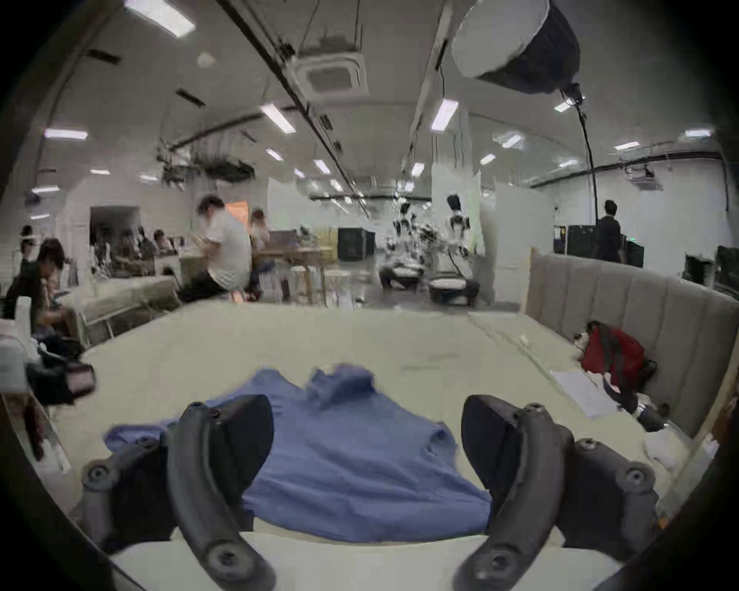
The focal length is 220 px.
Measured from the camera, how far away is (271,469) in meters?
0.247

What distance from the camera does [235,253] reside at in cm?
150.3

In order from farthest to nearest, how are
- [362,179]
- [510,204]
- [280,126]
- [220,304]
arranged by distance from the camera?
[362,179] > [280,126] > [510,204] > [220,304]

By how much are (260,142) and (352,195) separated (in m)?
4.130

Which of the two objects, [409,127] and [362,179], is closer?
[409,127]

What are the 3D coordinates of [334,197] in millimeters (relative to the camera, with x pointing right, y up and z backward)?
(-1317, 3698, -7698)

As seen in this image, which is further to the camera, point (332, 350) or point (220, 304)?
point (220, 304)

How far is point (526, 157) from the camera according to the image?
5.407 meters

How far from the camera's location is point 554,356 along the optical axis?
0.567 meters

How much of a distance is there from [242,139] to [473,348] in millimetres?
9124

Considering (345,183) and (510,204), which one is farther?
(345,183)

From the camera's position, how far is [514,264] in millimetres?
2689

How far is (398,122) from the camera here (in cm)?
547.7

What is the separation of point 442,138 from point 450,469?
679.3cm

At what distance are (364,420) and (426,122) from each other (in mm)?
7452

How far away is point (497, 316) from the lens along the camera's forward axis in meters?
0.997

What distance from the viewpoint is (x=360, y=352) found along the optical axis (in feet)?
2.219

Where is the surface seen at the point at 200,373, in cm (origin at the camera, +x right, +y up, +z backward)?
(-47.2, -21.7, -47.0)

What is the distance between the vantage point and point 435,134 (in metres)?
4.859

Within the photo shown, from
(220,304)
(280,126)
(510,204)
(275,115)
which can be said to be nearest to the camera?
(220,304)

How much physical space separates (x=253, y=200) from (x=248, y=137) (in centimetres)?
277.9

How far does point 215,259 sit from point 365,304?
75.95 inches

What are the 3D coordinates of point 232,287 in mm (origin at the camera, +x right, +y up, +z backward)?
(-1099, 65, -1536)
